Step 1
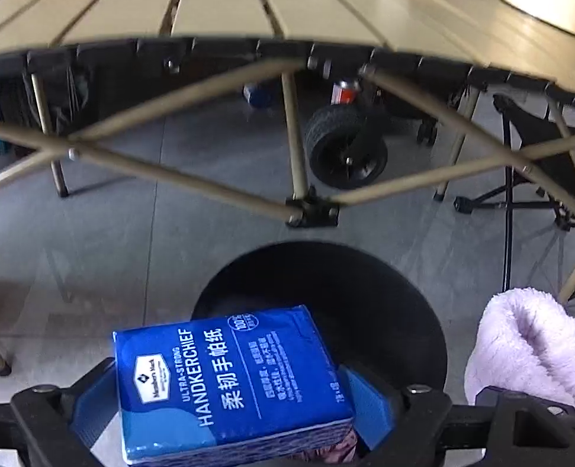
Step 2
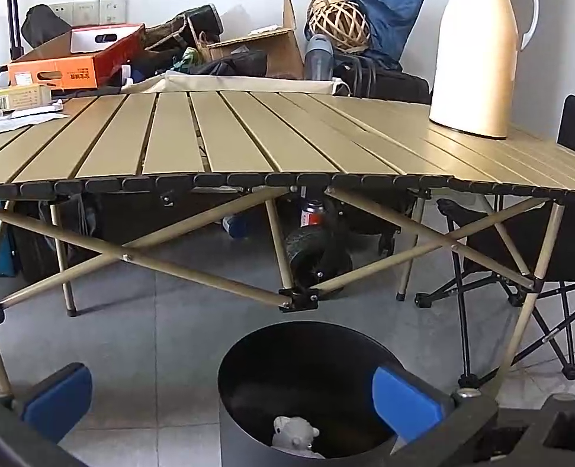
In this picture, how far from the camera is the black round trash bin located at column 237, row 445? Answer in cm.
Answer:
around 40.8 centimeters
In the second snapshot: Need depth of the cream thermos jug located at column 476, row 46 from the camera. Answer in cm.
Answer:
around 62.3 centimeters
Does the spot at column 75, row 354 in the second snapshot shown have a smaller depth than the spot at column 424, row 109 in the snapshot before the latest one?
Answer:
no
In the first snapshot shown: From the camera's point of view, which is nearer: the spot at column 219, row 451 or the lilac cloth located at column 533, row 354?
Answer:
the spot at column 219, row 451
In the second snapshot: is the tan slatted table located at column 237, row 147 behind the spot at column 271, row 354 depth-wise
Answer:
no
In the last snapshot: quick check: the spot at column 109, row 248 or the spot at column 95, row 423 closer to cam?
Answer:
the spot at column 109, row 248
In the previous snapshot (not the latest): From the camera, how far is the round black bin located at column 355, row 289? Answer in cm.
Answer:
around 45.8 centimeters
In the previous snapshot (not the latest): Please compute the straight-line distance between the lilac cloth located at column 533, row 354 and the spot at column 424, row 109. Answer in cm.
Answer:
around 21.6 centimeters
